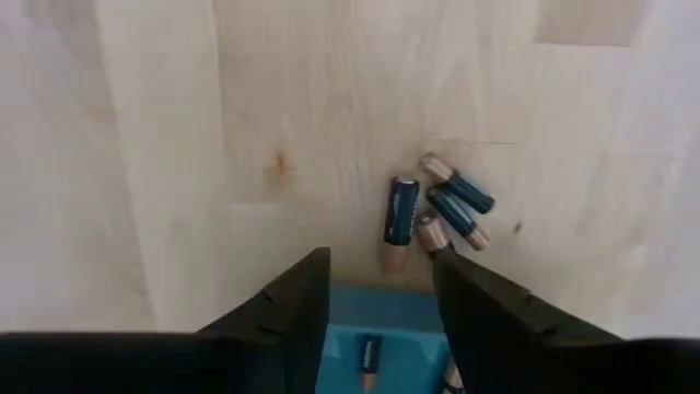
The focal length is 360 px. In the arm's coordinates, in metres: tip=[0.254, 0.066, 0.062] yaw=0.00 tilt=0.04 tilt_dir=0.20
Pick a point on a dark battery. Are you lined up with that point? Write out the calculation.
Dark battery: at (445, 203)
Spot straight below the gripper: (367, 184)
Gap right in the picture ~ 0.038 m
Gap up in the picture ~ -0.008 m
Picture right, in the arm's axes = (cos(yaw), sin(yaw)) = (cos(0.00), sin(0.00)) = (1.000, 0.000)
Picture up, in the arm's axes = (-sin(yaw), cos(yaw)) = (0.000, 1.000)
Move = gap right * picture right + gap up * picture up = 0.038 * (1.000, 0.000) + (-0.008) * (0.000, 1.000) = (0.038, -0.008) m
Goal = tip + move = (0.254, 0.066) + (0.038, -0.008) = (0.292, 0.058) m
Distance to move = sqrt(0.038**2 + (-0.008)**2) = 0.039 m
Lined up (within 0.02 m)? 0.039 >= 0.02, so no
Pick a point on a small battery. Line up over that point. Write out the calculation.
Small battery: at (405, 189)
Spot straight below the gripper: (367, 184)
Gap right in the picture ~ 0.017 m
Gap up in the picture ~ 0.000 m
Picture right, in the arm's axes = (cos(yaw), sin(yaw)) = (cos(0.00), sin(0.00)) = (1.000, 0.000)
Picture up, in the arm's axes = (-sin(yaw), cos(yaw)) = (0.000, 1.000)
Move = gap right * picture right + gap up * picture up = 0.017 * (1.000, 0.000) + 0.000 * (0.000, 1.000) = (0.017, 0.000) m
Goal = tip + move = (0.254, 0.066) + (0.017, 0.000) = (0.271, 0.066) m
Distance to move = sqrt(0.017**2 + 0.000**2) = 0.017 m
Already lined up (within 0.02 m)? 0.017 < 0.02, so yes
